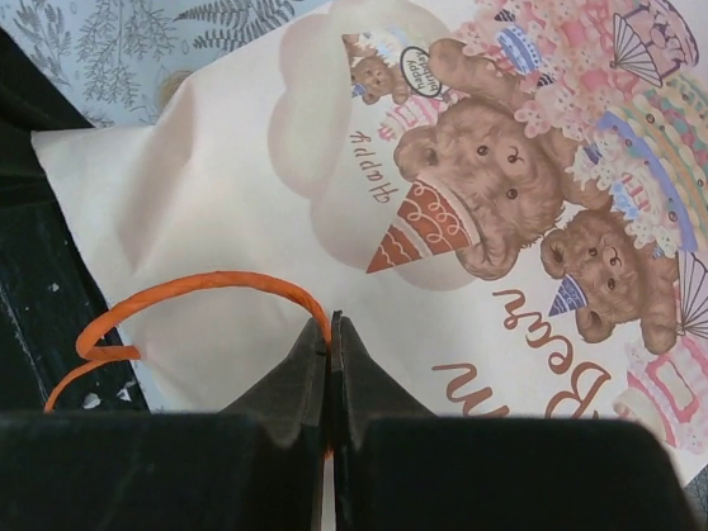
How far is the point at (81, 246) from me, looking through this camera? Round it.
That's 6 inches.
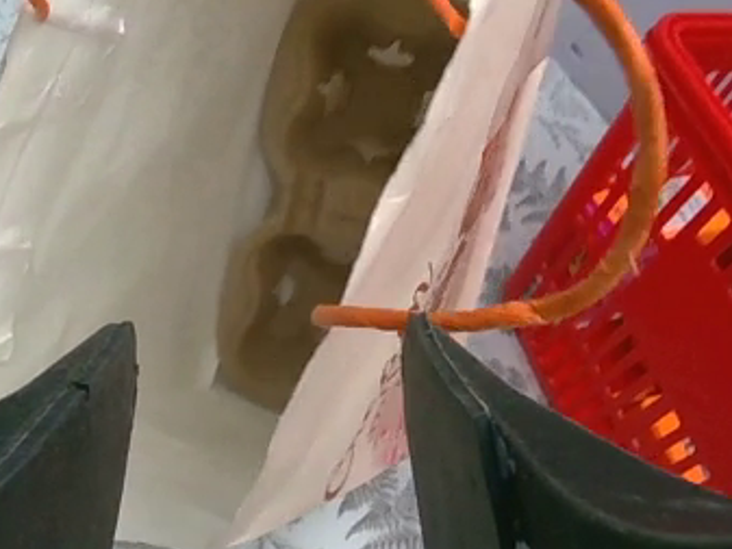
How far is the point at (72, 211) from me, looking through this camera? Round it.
That's 10 inches.
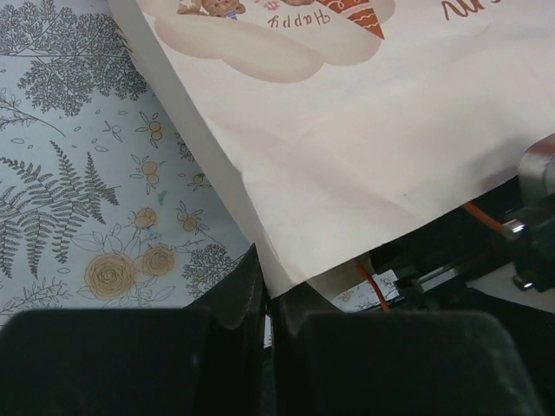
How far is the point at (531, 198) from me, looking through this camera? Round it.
That's 4 inches.
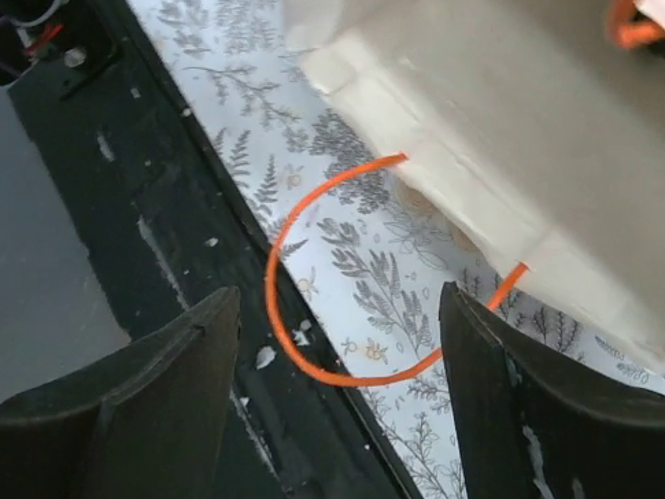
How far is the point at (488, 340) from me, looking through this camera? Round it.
That's 4 inches.
